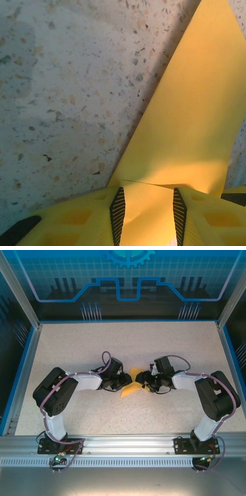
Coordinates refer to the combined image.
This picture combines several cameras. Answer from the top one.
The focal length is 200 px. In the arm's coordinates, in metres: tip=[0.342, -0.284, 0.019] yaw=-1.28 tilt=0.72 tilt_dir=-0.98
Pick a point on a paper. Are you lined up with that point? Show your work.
Paper: at (196, 113)
Spot straight below the gripper: (138, 188)
Error right in the picture: about 0.041 m
Error up in the picture: about 0.033 m
Picture right, in the arm's axes = (cos(yaw), sin(yaw)) = (cos(-1.28), sin(-1.28)) = (0.287, -0.958)
Picture up, in the arm's axes = (-sin(yaw), cos(yaw)) = (0.958, 0.287)
Move = error right * picture right + error up * picture up = 0.041 * (0.287, -0.958) + 0.033 * (0.958, 0.287) = (0.043, -0.030) m
Target = tip + move = (0.342, -0.284) + (0.043, -0.030) = (0.385, -0.314) m
Distance to move = sqrt(0.043^2 + (-0.030)^2) = 0.052 m
Lined up (within 0.02 m)? 0.052 >= 0.02, so no
